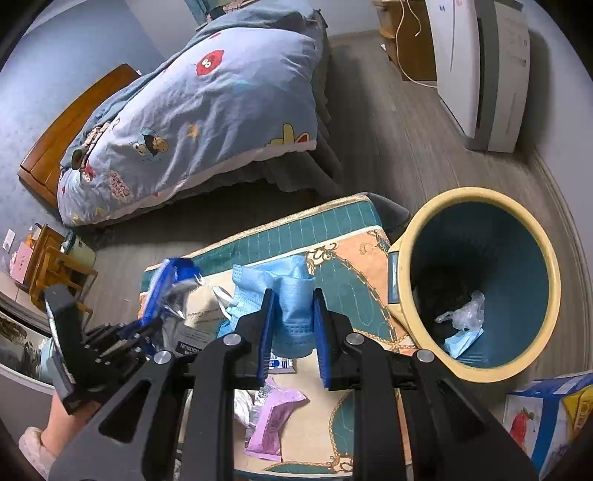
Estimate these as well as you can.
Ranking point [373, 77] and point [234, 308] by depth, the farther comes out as point [373, 77].
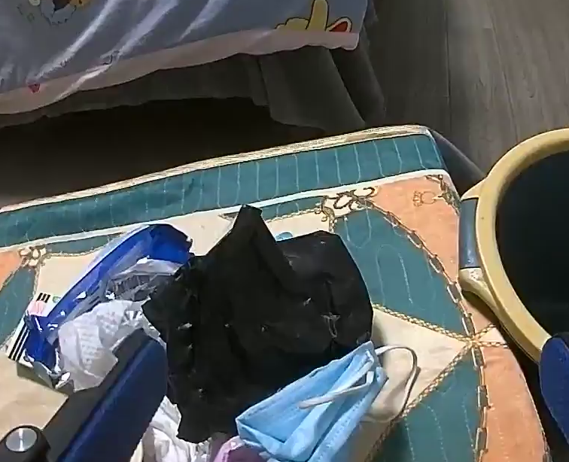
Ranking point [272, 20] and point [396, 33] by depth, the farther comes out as point [396, 33].
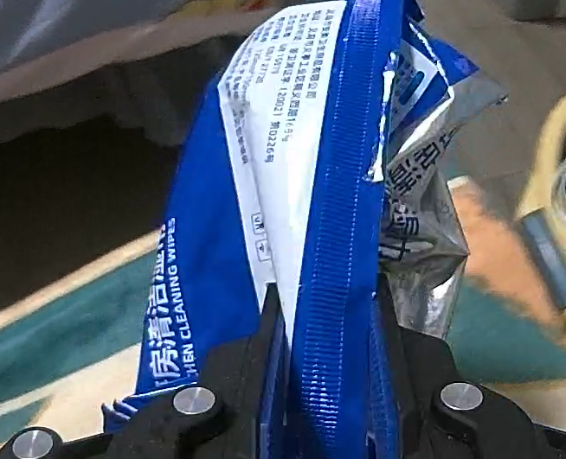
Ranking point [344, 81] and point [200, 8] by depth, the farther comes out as point [200, 8].
